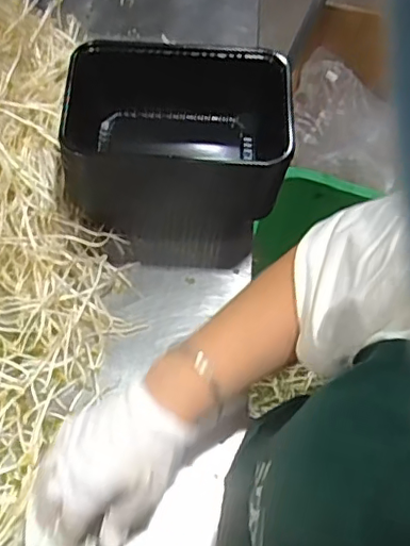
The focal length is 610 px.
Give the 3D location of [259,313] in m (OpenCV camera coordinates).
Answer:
(0.036, 0.028, 0.415)

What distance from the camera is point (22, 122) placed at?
0.55 metres

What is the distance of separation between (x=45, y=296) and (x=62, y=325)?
0.095ft

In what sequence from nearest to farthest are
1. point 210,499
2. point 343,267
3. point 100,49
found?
point 343,267 → point 210,499 → point 100,49

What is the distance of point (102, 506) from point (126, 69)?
358 millimetres

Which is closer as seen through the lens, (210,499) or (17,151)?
(210,499)

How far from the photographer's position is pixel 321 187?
3.184ft

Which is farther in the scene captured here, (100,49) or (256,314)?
(100,49)

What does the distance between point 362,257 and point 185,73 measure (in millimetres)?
253

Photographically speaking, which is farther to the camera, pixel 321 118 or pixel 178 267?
pixel 321 118

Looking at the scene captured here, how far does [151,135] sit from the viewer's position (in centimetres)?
56.1

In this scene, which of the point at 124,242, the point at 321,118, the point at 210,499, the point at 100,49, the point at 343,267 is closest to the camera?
the point at 343,267

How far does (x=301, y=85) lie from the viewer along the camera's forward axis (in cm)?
120.3

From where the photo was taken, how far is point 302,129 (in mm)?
1202

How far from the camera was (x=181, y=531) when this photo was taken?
17.75 inches

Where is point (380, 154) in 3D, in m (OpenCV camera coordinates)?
(0.317, -0.214, 1.134)

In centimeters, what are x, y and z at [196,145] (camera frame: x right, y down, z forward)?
(-0.9, -11.3, 54.2)

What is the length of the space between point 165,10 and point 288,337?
1.843 ft

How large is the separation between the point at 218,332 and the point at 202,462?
13.2 centimetres

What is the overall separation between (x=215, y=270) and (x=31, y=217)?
0.18 m

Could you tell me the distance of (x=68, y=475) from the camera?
0.39m

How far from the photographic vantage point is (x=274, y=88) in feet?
1.78

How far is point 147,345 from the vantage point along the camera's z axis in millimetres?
530
